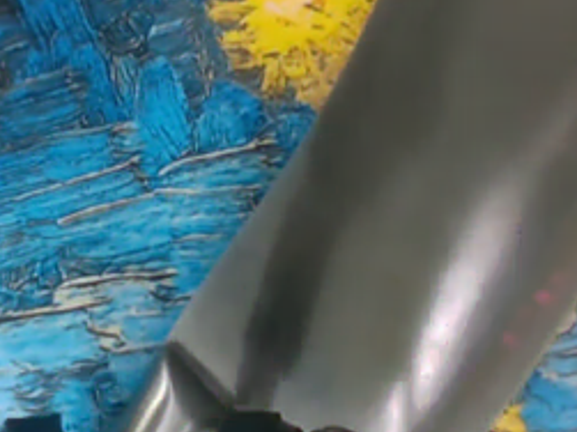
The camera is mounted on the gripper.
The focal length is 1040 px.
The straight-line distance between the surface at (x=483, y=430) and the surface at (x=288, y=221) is 7 cm.
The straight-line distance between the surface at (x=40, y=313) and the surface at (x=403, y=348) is 9 cm.
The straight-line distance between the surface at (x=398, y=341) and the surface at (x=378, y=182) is 4 cm.
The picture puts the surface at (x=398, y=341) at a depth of 27 cm.
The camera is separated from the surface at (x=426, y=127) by 27 cm.
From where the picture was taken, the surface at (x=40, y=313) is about 27 cm away.
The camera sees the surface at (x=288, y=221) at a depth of 27 cm.
